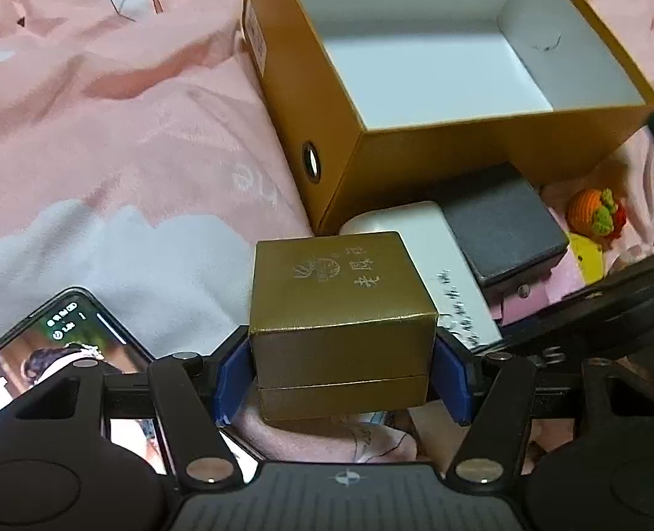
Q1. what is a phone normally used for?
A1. it's used for calling, messaging and going online.

Q2. Is the lit phone seen at (x=50, y=358) more in the foreground than the large open orange box seen at (x=443, y=51)? Return JSON.
A2. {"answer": true}

Q3. How far does the camera sit from the orange knitted toy seen at (x=597, y=210) (millimeters)? Return JSON.
A3. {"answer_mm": 329}

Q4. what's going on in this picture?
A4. a black gripper is holding a small gold box over a pink and pale blue cloth, with an open box, a phone and a few other small things around it.

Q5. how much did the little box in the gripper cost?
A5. i can't tell its price from a photo.

Q6. Estimate the camera's range to the small gold gift box seen at (x=339, y=309). I need it in millimeters. Return JSON.
A6. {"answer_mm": 137}

